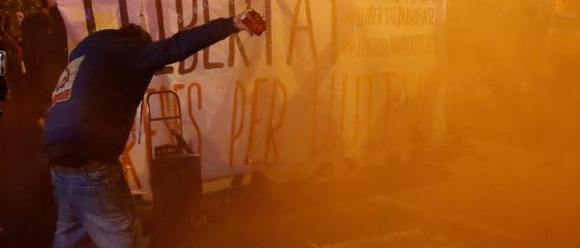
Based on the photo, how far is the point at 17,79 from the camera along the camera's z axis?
5.85 meters

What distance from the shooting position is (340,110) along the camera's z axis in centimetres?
736

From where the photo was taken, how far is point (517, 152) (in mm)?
8881

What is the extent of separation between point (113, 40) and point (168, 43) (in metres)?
0.33

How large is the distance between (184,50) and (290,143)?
3.53m

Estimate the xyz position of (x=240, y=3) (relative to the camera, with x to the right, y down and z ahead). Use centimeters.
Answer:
(-42, -102, 680)

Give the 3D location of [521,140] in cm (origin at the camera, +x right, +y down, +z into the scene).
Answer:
(278, 20, 952)

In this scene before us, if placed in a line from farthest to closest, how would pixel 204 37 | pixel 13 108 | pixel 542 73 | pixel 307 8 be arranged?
pixel 542 73, pixel 307 8, pixel 13 108, pixel 204 37

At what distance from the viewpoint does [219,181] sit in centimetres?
699

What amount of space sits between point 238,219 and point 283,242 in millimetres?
790

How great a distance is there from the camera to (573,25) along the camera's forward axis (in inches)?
481

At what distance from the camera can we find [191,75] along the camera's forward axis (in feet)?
21.7

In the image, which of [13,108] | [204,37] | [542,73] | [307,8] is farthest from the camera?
[542,73]

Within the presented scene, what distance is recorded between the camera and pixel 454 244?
18.6 feet

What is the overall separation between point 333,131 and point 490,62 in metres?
5.22

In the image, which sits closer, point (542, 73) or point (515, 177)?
point (515, 177)

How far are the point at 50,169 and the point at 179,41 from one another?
101 cm

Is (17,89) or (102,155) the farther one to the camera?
(17,89)

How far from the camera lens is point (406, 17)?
25.4ft

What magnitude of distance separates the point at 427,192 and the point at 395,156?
2.61 feet

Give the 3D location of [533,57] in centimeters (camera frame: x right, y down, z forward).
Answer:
(359, -98, 1170)

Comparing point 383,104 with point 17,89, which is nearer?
point 17,89

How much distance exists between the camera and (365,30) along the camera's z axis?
7429 mm
